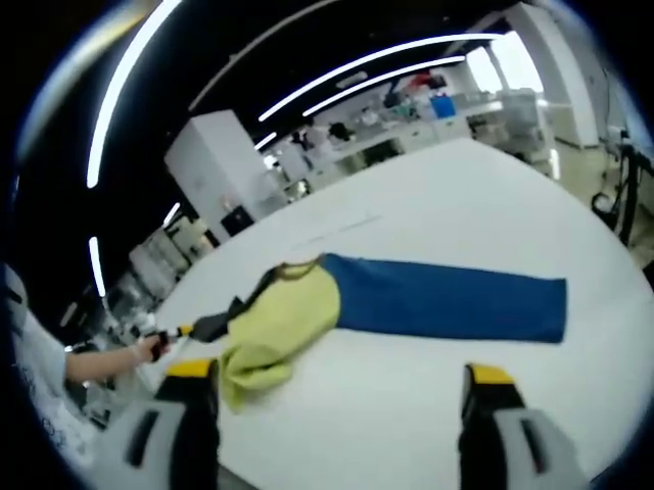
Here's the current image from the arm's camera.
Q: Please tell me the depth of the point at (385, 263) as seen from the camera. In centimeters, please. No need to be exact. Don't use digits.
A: thirty-six centimetres
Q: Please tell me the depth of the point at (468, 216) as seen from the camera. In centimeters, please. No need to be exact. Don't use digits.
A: thirty-four centimetres
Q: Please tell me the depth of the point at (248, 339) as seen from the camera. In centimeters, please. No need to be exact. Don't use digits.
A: twenty-nine centimetres
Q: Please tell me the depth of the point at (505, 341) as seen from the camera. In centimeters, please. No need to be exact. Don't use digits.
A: sixteen centimetres
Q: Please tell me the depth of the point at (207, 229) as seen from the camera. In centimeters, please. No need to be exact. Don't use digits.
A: three hundred nineteen centimetres
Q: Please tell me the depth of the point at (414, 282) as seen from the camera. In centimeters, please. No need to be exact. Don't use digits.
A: thirty centimetres
